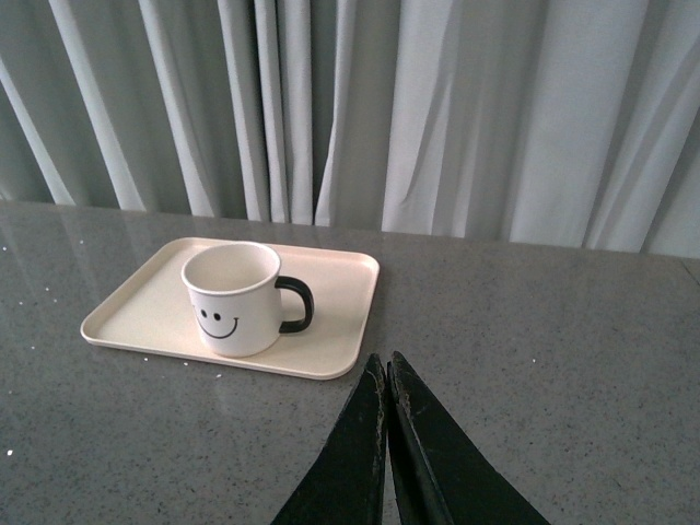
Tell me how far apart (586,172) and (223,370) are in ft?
1.630

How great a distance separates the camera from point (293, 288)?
0.425 meters

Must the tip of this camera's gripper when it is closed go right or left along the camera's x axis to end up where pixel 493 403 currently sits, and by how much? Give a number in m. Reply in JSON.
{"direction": "right", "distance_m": 0.122}

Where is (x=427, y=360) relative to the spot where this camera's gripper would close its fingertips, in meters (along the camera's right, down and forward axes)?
(0.070, 0.071, 0.340)

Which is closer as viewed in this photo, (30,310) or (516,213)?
(30,310)

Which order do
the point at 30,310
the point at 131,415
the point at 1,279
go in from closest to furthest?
the point at 131,415
the point at 30,310
the point at 1,279

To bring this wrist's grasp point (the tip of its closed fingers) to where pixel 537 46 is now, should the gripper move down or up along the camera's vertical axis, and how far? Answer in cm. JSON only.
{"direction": "up", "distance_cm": 28.1}

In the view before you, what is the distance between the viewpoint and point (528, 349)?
45.3 centimetres

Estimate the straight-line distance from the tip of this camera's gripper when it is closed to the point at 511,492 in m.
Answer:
0.043

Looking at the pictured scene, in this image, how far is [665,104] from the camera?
0.486 m

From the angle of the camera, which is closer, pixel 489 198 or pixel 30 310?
pixel 30 310

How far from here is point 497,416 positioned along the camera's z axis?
0.381 metres

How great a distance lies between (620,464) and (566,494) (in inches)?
2.32

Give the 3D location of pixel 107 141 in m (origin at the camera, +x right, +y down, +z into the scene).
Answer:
(-0.381, -0.198, 0.677)

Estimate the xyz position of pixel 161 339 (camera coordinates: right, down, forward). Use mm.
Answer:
(-202, 77, 464)

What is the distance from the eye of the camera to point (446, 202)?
628 mm

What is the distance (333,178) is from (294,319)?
0.807 ft

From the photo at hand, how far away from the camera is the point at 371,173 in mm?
651

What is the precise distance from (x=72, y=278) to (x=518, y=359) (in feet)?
1.839

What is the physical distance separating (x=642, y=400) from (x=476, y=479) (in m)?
0.425

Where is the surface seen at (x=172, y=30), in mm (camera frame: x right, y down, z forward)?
(-235, -313, 568)

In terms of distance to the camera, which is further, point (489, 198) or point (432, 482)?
point (489, 198)

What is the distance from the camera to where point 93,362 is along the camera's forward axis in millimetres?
440

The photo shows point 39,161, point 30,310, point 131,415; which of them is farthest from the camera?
point 39,161

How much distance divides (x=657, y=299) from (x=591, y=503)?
1.055 ft

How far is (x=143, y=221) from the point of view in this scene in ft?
2.350

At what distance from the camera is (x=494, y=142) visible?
1.896 feet
